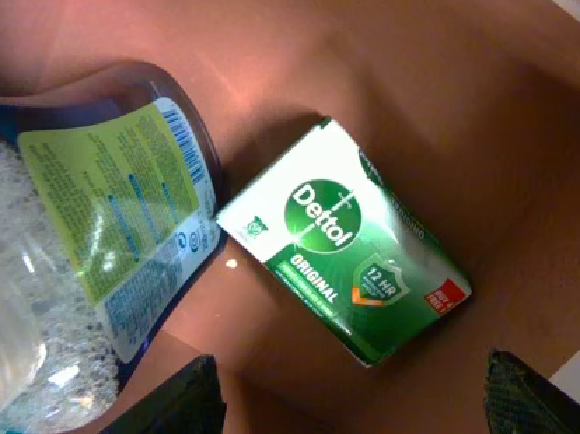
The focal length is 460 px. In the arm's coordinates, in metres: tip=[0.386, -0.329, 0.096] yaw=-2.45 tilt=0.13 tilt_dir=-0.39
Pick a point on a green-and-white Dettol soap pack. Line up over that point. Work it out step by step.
Green-and-white Dettol soap pack: pixel (318, 217)
Where the gripper would land: (369, 241)
Offset right in the image ~ -0.019 m
Offset up in the image ~ 0.008 m
Image right, in the arm's axes = (cos(yaw), sin(yaw)) = (cos(-2.45), sin(-2.45)) = (-0.770, -0.638)
Image up, in the arm's axes = (-sin(yaw), cos(yaw)) = (0.638, -0.770)
Move = offset right * image right + offset up * image up = -0.019 * (-0.770, -0.638) + 0.008 * (0.638, -0.770) = (0.020, 0.006) m
Target = tip + move = (0.386, -0.329) + (0.020, 0.006) = (0.406, -0.323) m
Distance to move = sqrt(0.020**2 + 0.006**2) = 0.021 m
Already lined up (within 0.02 m)? 0.021 >= 0.02, so no
